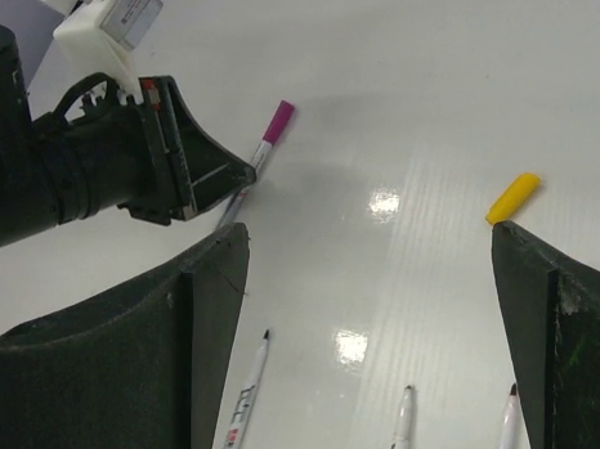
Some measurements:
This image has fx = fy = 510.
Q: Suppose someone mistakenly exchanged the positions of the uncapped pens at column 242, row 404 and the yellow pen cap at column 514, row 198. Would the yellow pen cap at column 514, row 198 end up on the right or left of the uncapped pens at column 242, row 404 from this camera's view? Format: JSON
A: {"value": "left"}
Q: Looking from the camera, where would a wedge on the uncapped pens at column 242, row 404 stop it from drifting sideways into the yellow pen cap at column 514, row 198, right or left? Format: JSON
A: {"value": "right"}
